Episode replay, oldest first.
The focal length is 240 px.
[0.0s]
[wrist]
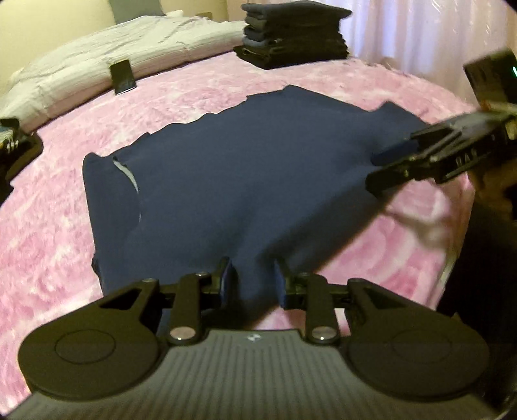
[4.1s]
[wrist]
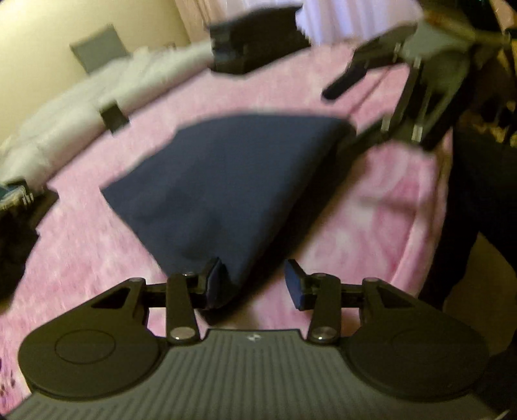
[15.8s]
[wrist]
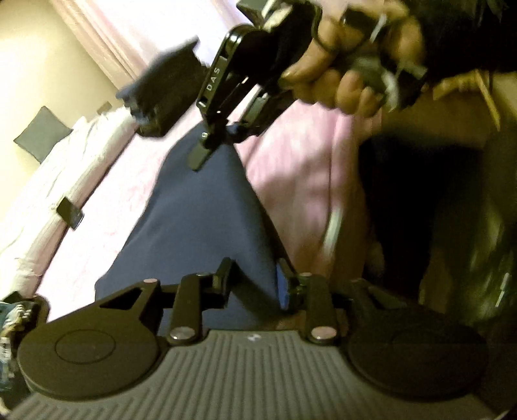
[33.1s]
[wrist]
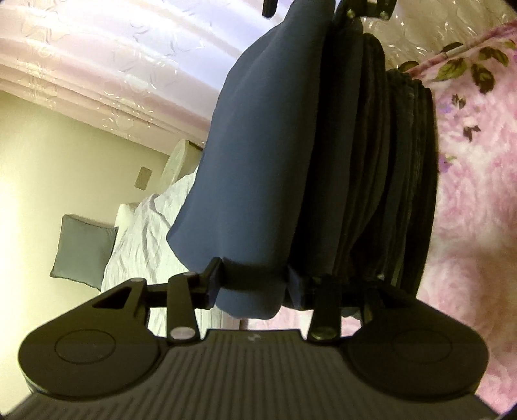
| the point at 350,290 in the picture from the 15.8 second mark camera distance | 3.3 inches. |
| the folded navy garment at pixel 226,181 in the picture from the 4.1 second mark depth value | 8.0 inches. |
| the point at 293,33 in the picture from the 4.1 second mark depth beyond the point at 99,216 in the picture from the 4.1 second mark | 14.0 inches. |
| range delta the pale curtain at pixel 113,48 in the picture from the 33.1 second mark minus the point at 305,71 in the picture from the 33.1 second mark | 25.2 inches. |
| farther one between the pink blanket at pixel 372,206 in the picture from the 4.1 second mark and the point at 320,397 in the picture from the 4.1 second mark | The pink blanket at pixel 372,206 in the picture from the 4.1 second mark. |
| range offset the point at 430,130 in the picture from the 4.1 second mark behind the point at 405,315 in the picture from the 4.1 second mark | 3.0 inches. |
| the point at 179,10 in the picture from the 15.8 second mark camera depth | 41.8 inches. |
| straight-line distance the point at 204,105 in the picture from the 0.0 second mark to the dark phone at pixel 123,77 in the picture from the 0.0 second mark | 16.2 inches. |
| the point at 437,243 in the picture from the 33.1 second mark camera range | 8.7 inches. |
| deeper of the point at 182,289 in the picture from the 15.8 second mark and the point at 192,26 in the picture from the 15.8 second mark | The point at 192,26 in the picture from the 15.8 second mark. |
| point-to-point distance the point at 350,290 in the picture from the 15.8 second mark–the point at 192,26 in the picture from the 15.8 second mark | 64.6 inches. |
